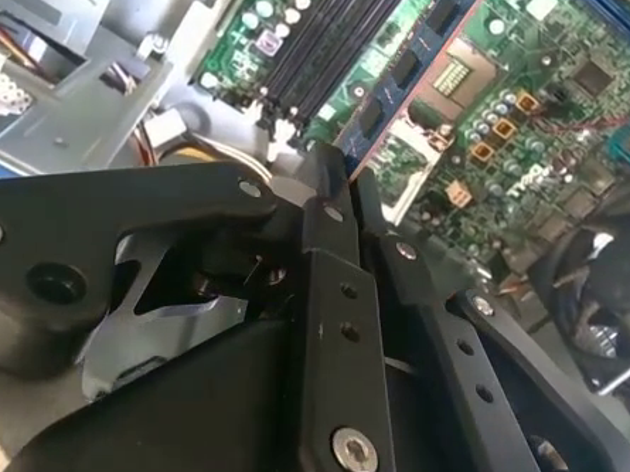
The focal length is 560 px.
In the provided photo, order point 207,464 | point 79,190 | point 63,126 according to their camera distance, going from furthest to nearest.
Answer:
point 63,126 → point 79,190 → point 207,464

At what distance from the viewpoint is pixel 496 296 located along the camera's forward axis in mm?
350

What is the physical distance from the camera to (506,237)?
36.8cm

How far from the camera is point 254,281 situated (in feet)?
0.367

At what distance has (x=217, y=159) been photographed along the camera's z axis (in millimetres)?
338

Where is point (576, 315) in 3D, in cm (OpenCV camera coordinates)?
(13.0, 3.9, 28.0)

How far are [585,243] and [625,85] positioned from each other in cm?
9.7

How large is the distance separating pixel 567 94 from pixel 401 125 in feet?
0.318

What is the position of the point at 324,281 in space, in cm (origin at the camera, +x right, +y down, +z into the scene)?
(0.2, 0.7, 9.2)

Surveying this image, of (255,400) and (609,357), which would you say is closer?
(255,400)

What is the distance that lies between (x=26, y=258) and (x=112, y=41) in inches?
10.13

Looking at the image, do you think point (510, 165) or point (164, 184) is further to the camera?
point (510, 165)

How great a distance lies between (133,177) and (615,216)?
0.883 ft

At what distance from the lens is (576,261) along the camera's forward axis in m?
0.296

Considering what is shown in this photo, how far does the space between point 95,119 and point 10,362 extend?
0.595 feet

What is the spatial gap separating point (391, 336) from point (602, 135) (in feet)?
0.946

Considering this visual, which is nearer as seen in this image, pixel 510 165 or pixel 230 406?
pixel 230 406

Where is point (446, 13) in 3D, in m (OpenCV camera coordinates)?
(0.034, -0.058, 0.142)

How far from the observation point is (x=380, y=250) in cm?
11.8

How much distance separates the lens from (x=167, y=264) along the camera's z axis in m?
0.101

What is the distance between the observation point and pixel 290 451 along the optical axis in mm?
64

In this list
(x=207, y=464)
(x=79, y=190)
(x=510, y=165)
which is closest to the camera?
(x=207, y=464)

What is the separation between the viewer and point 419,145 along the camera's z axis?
326 millimetres
